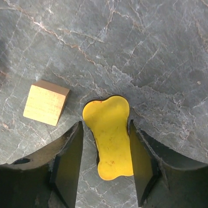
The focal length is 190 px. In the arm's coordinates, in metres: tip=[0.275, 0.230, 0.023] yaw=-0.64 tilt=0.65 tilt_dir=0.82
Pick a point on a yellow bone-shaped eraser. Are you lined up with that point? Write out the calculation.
Yellow bone-shaped eraser: pixel (111, 136)
Going straight down, the gripper lands at: (106, 125)
Gap right in the picture ≈ 0.004 m
Gap up in the picture ≈ -0.007 m
Picture right, in the arm's axes = (cos(yaw), sin(yaw)) = (cos(-0.64), sin(-0.64)) = (0.802, -0.597)
Picture up, in the arm's axes = (-sin(yaw), cos(yaw)) = (0.597, 0.802)
Move = gap right × picture right + gap up × picture up = 0.004 × (0.802, -0.597) + (-0.007) × (0.597, 0.802) = (-0.001, -0.008) m
Goal = tip + move = (0.275, 0.230) + (-0.001, -0.008) = (0.274, 0.222) m
Length of the move = √((-0.001)² + (-0.008)²) = 0.008 m
Lined up (within 0.02 m)? 0.008 < 0.02, so yes
